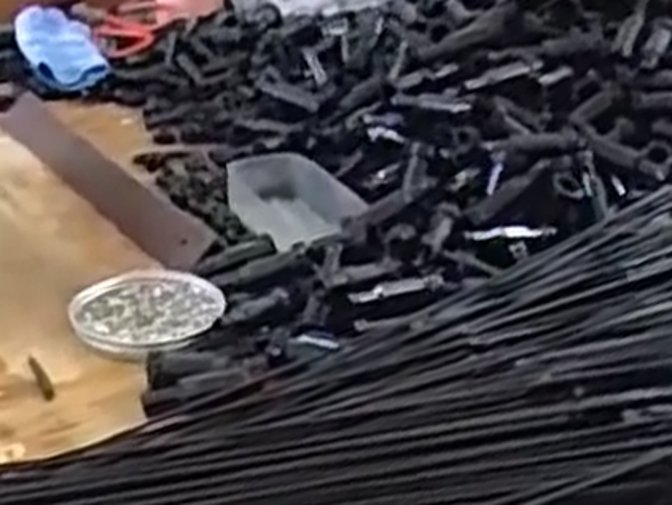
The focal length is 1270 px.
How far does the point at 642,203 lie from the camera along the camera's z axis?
80.1 cm

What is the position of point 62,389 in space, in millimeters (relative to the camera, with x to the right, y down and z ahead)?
(-151, 75, 701)

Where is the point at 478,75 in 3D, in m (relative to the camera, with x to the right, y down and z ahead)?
(0.102, -0.126, 0.904)

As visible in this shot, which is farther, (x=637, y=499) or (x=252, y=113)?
(x=252, y=113)

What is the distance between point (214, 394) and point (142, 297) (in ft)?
0.399

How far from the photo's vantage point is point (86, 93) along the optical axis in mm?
1080

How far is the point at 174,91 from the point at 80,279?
30.9 centimetres

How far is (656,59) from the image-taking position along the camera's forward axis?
2.917 ft

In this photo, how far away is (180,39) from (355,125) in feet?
0.832

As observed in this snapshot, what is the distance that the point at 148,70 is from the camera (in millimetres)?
1084

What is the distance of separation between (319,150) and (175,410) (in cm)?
30.6

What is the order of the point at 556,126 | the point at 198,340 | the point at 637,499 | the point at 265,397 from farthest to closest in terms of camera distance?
the point at 556,126 > the point at 198,340 > the point at 265,397 > the point at 637,499

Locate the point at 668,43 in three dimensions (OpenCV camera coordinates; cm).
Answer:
(23.5, -14.8, 89.6)

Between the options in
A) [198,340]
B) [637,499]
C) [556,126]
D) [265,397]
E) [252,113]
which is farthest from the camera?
[252,113]

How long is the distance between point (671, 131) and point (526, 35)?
0.136m

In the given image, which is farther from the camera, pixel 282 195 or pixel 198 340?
pixel 282 195

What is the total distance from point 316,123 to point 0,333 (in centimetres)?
30.9

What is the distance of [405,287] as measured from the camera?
0.752m

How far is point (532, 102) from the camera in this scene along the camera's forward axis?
880mm

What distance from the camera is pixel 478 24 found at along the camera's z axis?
3.122ft

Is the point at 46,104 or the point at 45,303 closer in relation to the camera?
the point at 45,303

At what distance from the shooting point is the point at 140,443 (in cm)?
64.6

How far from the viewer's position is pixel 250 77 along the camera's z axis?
3.429 ft
